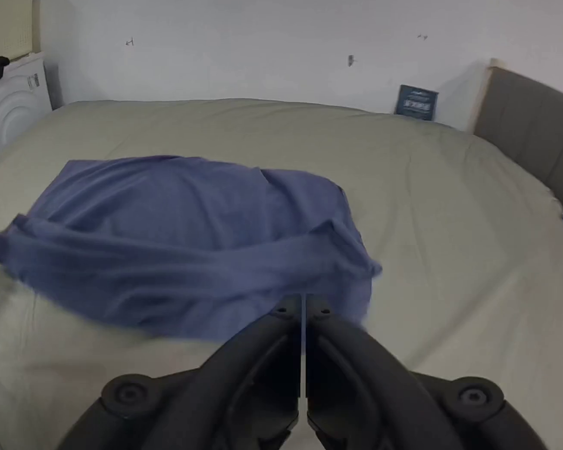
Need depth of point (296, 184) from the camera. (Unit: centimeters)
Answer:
34.4 centimeters
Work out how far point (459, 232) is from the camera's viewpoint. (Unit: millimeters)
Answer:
336 millimeters
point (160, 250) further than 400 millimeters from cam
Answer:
no
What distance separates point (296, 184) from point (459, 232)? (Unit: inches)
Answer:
11.2 inches
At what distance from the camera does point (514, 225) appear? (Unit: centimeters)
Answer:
33.5 centimeters
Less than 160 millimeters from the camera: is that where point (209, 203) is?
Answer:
no
